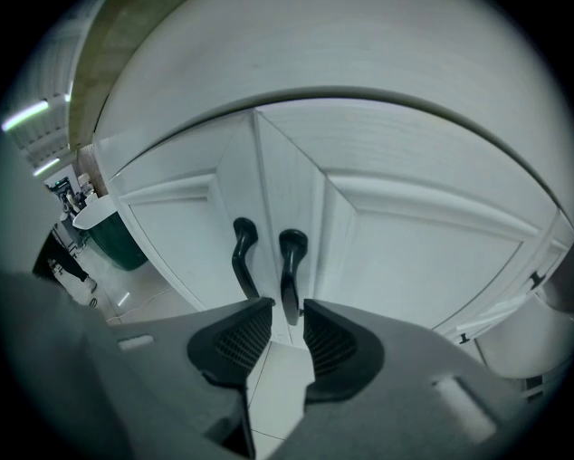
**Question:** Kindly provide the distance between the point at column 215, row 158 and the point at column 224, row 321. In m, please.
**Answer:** Around 0.096 meters.

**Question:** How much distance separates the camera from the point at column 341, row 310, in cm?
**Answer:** The camera is 7.9 centimeters from the point at column 341, row 310.

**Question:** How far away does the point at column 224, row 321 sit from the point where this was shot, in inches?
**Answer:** Around 2.5 inches.

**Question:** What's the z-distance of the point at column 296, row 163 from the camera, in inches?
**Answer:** 2.5 inches.

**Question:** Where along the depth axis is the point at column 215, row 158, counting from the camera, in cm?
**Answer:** Looks like 7.4 centimeters.

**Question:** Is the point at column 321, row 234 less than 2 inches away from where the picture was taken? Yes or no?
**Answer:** no

